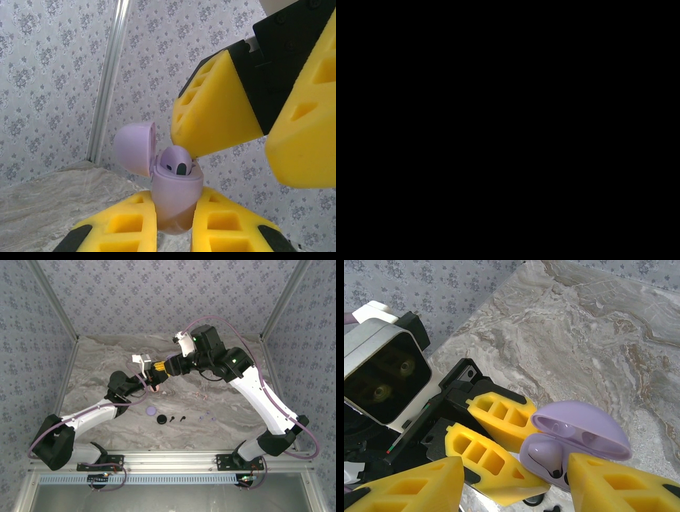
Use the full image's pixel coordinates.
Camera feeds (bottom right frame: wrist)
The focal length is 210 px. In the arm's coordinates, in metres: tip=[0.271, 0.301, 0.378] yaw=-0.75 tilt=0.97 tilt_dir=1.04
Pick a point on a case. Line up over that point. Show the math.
Case: pixel (583, 428)
Going straight down, the gripper lands at: (520, 466)
Error right in the picture ≈ 0.032 m
Error up in the picture ≈ 0.012 m
Picture right, in the arm's axes = (cos(yaw), sin(yaw)) = (cos(-0.75), sin(-0.75)) = (0.732, -0.682)
Picture up, in the arm's axes = (-sin(yaw), cos(yaw)) = (0.682, 0.732)
Move = error right * picture right + error up * picture up = 0.032 * (0.732, -0.682) + 0.012 * (0.682, 0.732) = (0.032, -0.013) m
Target = tip + move = (0.271, 0.301) + (0.032, -0.013) = (0.303, 0.288) m
Distance to move = sqrt(0.032^2 + (-0.013)^2) = 0.035 m
Already lined up (within 0.02 m)? 0.035 >= 0.02, so no
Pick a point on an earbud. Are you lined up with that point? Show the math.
Earbud: pixel (546, 457)
Going straight down, the gripper lands at: (520, 466)
Error right in the picture ≈ 0.013 m
Error up in the picture ≈ 0.002 m
Picture right, in the arm's axes = (cos(yaw), sin(yaw)) = (cos(-0.75), sin(-0.75)) = (0.732, -0.682)
Picture up, in the arm's axes = (-sin(yaw), cos(yaw)) = (0.682, 0.732)
Move = error right * picture right + error up * picture up = 0.013 * (0.732, -0.682) + 0.002 * (0.682, 0.732) = (0.011, -0.007) m
Target = tip + move = (0.271, 0.301) + (0.011, -0.007) = (0.282, 0.294) m
Distance to move = sqrt(0.011^2 + (-0.007)^2) = 0.013 m
Lined up (within 0.02 m)? 0.013 < 0.02, so yes
